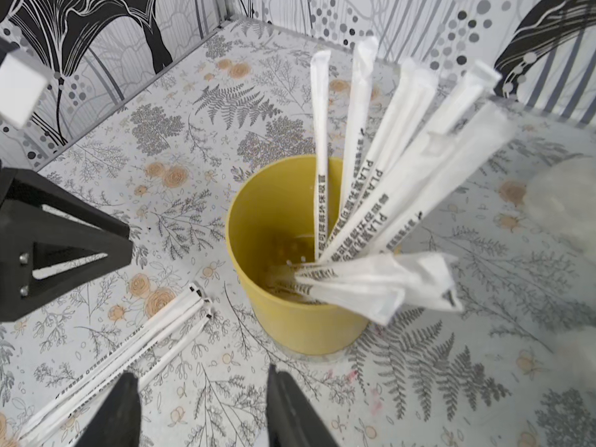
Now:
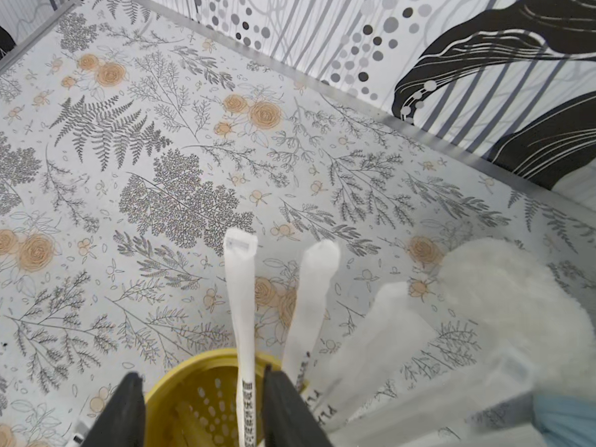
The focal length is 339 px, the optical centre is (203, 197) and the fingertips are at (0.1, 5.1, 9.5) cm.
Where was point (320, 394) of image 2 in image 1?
[370, 165]
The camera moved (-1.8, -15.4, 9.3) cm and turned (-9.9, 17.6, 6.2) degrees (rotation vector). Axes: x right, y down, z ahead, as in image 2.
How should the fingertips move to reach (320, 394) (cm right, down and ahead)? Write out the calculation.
Same point in image 1: (370, 165)
Lens distortion: small
With the camera's turn undone = (370, 165) rotated by (9.9, -17.6, -6.2) degrees = (251, 98)
Disparity in y = 98 − 394 = -296 px
Pixels from centre = 98 − 197 = -99 px
Depth = (focal length × move down − pixels from centre × move ahead) / disparity = (339 × (-15.4) − (-99) × 9.3) / (-296) = (-5220.6 − (-920.7)) / (-296) = -4299.9 / (-296) = 14.5 cm
Right of the camera ≈ 5.0 cm
Down from the camera ≈ 7.9 cm
Offset = (right, down, depth) − fingertips = (5.0, 7.9, 14.5) − (0.1, 5.1, 9.5) = (4.9, 2.8, 5.0) cm
Between the fingers? no
